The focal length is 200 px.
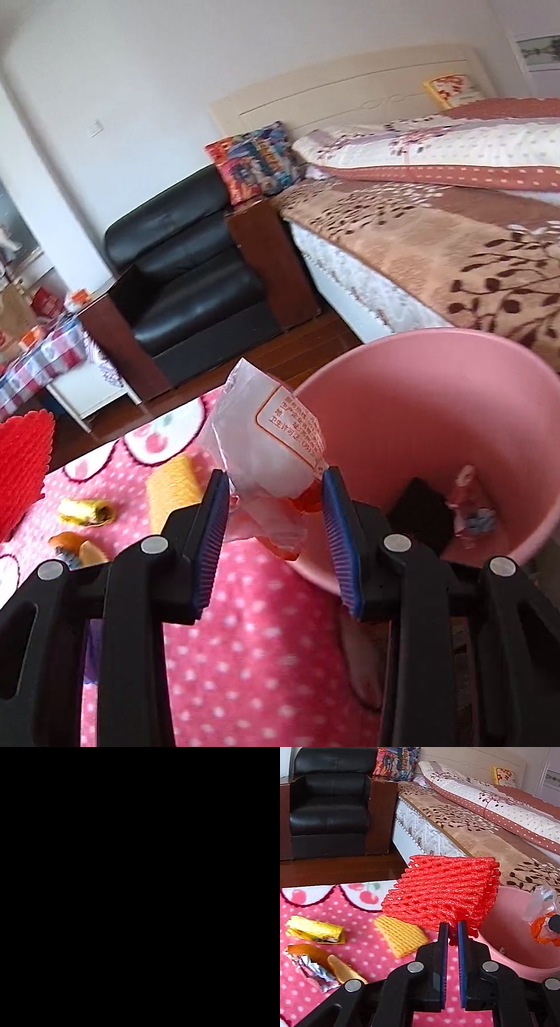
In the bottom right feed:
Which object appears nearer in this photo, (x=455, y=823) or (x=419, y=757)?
(x=455, y=823)

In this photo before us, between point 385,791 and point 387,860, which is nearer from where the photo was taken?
point 385,791

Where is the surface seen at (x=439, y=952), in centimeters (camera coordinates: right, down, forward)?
(0.8, 3.1, 9.3)

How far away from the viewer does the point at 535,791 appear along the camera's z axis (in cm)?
242.9

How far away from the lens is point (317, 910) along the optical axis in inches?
12.25

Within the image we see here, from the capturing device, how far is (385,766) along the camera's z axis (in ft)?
4.712

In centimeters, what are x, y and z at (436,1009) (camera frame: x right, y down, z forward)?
(0.5, 4.8, 6.9)

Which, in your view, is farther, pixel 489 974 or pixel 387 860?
pixel 387 860

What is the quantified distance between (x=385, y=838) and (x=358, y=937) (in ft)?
3.964

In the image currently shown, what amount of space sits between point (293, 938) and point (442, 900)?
9.83 inches

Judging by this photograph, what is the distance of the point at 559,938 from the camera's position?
18.8 centimetres

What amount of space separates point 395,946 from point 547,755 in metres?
3.349

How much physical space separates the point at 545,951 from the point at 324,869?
1284mm

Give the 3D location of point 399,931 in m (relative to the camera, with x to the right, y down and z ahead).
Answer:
(-0.032, 0.066, 0.297)

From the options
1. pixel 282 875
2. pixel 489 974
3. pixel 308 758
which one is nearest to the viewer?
pixel 489 974

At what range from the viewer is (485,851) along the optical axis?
62.5 cm

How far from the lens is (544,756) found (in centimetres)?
209.7

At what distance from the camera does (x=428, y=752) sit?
161.5 centimetres

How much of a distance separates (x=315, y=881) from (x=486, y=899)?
1.231m

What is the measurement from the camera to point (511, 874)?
1.726 feet

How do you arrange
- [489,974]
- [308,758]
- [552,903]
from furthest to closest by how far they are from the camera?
[308,758] > [552,903] > [489,974]

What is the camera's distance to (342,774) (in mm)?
1414

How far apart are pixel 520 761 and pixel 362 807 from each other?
2129 millimetres
